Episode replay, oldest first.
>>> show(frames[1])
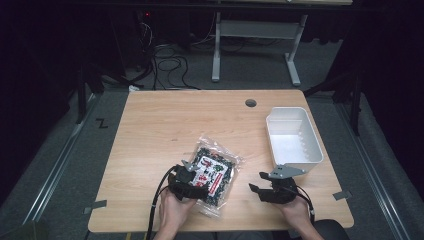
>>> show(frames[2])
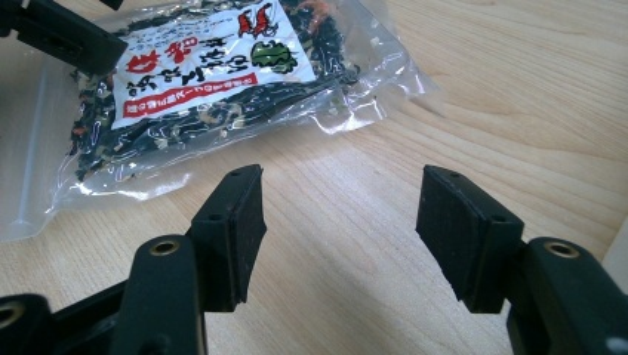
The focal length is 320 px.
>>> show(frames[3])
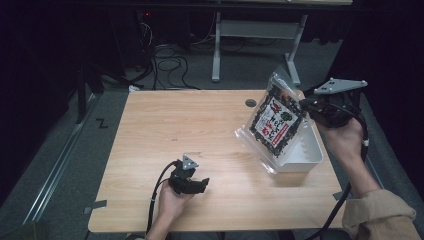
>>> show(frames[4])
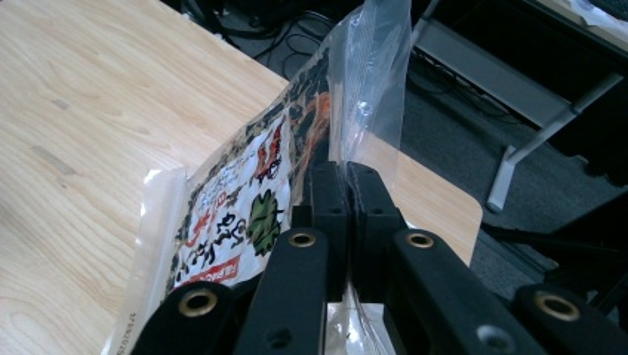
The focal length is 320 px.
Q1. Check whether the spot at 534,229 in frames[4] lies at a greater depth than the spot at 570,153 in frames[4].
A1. no

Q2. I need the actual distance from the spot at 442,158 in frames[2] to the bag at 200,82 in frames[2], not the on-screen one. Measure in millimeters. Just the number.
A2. 143

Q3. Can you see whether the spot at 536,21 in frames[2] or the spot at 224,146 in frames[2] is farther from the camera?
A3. spot at 536,21 in frames[2]

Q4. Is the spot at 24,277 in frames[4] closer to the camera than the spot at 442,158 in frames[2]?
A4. no

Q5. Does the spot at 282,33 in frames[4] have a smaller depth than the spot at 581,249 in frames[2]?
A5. no

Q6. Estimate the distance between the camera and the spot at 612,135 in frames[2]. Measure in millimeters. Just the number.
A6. 173

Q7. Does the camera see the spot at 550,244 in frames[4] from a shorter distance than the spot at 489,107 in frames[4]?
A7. yes

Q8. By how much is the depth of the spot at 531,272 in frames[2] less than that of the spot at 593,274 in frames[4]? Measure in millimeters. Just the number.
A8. 973

